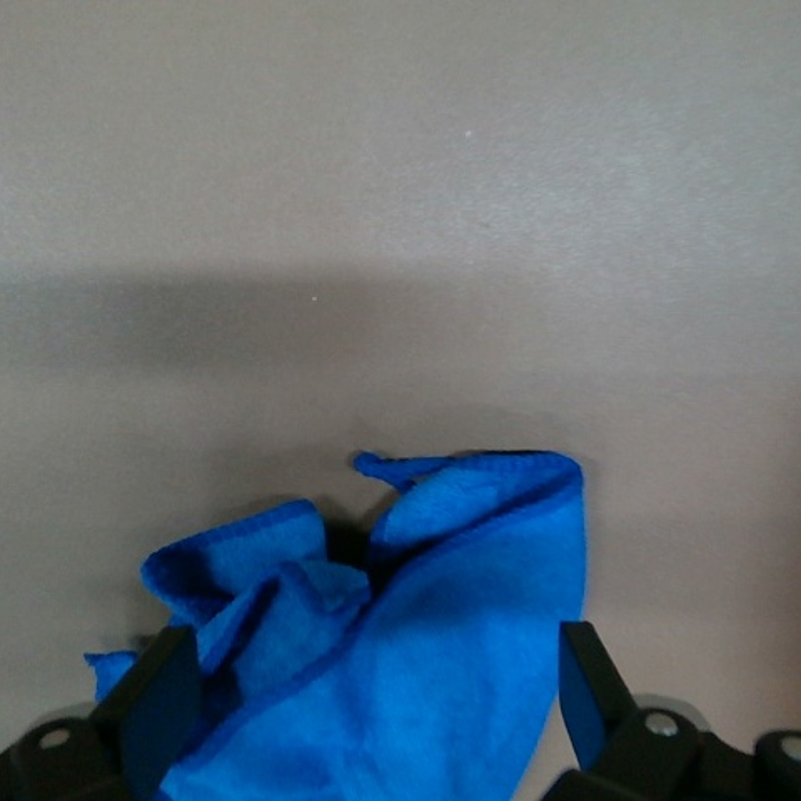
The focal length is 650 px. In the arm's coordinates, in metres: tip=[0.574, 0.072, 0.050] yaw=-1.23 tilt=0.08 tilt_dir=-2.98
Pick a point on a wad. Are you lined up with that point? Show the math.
Wad: pixel (384, 651)
Where the gripper would land: (388, 559)
Gap right in the image ≈ -0.001 m
Gap up in the image ≈ -0.023 m
Image right, in the arm's axes = (cos(yaw), sin(yaw)) = (cos(-1.23), sin(-1.23)) = (0.334, -0.942)
Image up, in the arm's axes = (-sin(yaw), cos(yaw)) = (0.942, 0.334)
Move = gap right × image right + gap up × image up = -0.001 × (0.334, -0.942) + (-0.023) × (0.942, 0.334) = (-0.022, -0.007) m
New position = tip + move = (0.574, 0.072) + (-0.022, -0.007) = (0.552, 0.065) m
Length of the move = √((-0.022)² + (-0.007)²) = 0.023 m
Lined up (within 0.02 m)? 0.023 ≥ 0.02, so no
